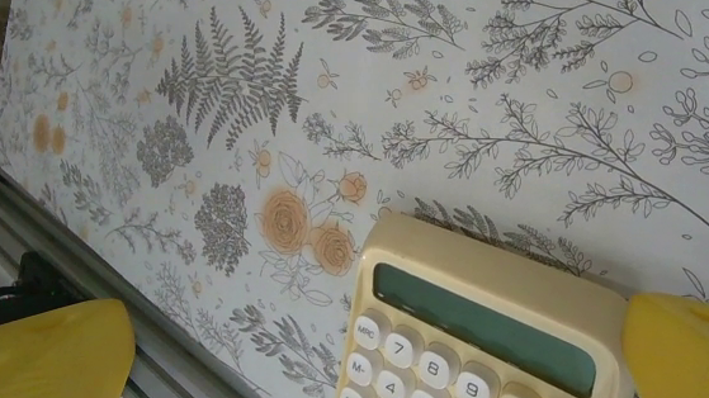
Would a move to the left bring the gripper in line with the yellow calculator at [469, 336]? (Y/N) N.
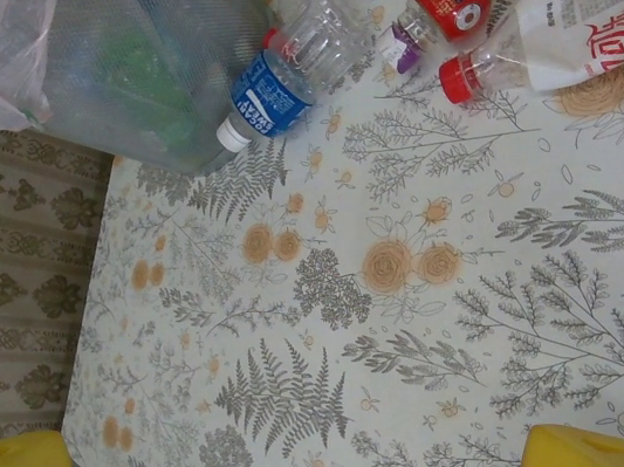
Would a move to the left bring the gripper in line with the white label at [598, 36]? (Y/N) N.
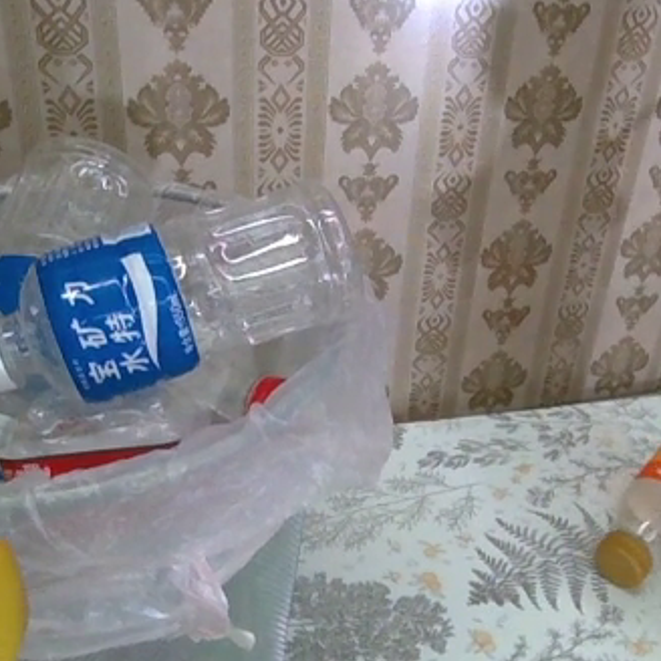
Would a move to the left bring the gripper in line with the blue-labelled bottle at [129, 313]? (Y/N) Y.
